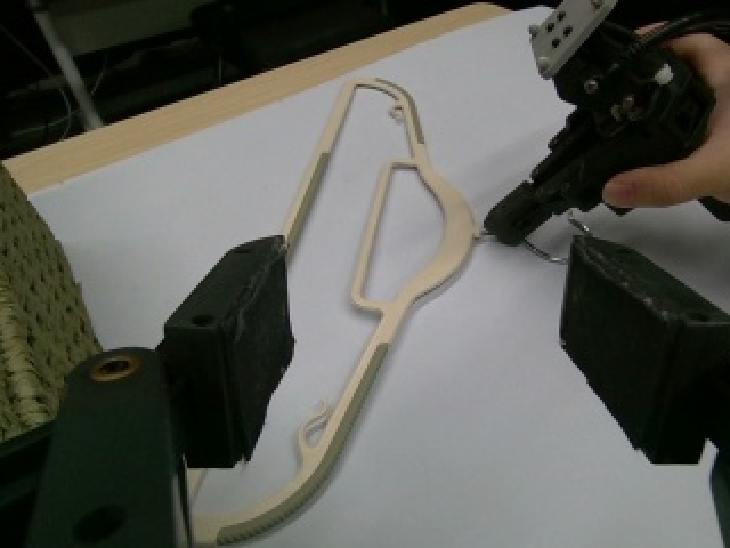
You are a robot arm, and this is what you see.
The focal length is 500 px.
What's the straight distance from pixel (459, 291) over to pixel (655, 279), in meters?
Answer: Just about 0.219 m.
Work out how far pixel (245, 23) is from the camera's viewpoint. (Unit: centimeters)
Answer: Pixel (245, 23) sits about 109.5 cm away.
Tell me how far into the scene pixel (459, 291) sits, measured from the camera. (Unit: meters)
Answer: I'd estimate 0.302 m.
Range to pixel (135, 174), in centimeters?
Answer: Approximately 39.8 cm.
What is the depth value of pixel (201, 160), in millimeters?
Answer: Its depth is about 407 mm.
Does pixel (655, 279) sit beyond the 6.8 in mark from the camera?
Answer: no
